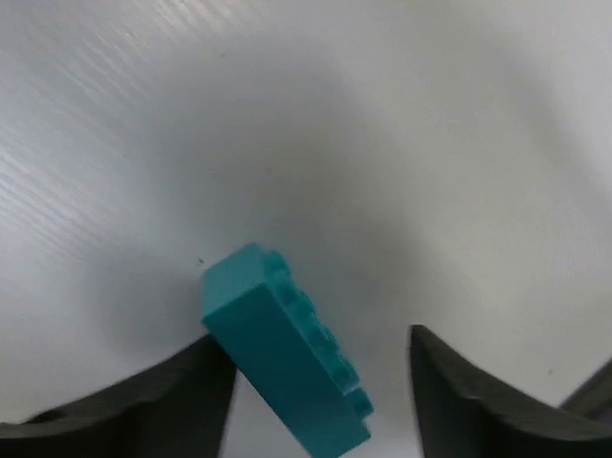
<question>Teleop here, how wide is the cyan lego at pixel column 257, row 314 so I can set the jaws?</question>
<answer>Approximately 2.4 centimeters.</answer>
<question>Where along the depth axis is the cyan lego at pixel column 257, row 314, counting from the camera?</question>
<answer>Approximately 11.3 centimeters.</answer>
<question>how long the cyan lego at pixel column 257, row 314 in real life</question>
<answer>Approximately 6.8 centimeters.</answer>
